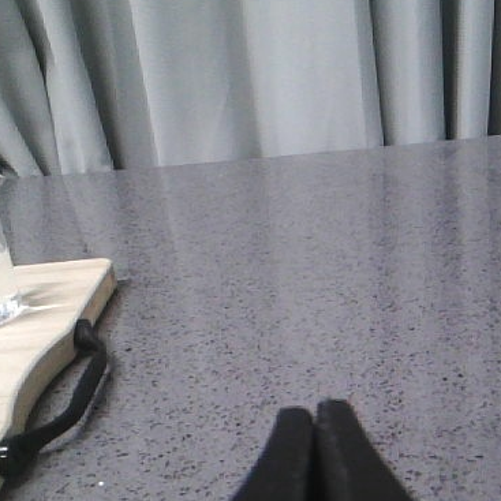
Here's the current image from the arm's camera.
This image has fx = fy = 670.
> I need to line up with the black strap handle located at (18, 449). How far sideways, in inches?
Left 4.5 in.
> distance camera the black strap handle located at (18, 449)
Measure in inches.
10.2 in.
